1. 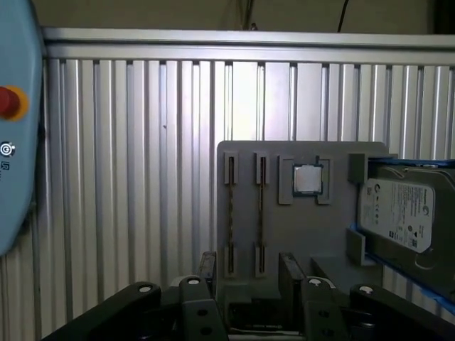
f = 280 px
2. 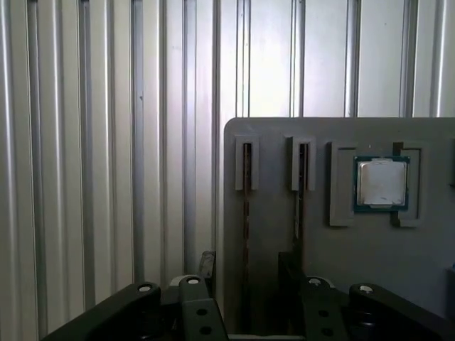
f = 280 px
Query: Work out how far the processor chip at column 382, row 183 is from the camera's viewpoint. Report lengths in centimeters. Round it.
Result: 19 cm
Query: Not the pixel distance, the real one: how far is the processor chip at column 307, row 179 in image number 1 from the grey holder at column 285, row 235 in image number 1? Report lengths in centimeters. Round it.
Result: 7 cm
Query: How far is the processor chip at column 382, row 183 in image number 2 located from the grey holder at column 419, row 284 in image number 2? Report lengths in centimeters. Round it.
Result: 8 cm
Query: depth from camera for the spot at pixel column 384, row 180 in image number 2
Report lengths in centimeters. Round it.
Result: 19 cm
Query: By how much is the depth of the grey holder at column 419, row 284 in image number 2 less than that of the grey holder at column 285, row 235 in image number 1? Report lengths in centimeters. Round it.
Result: 14 cm
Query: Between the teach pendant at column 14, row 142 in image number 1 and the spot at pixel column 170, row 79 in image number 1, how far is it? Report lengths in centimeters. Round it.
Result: 18 cm
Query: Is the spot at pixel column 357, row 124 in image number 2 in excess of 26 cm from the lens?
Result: no
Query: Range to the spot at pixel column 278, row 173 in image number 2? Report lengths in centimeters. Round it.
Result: 20 cm
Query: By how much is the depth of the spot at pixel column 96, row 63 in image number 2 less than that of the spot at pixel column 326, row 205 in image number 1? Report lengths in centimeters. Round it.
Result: 13 cm
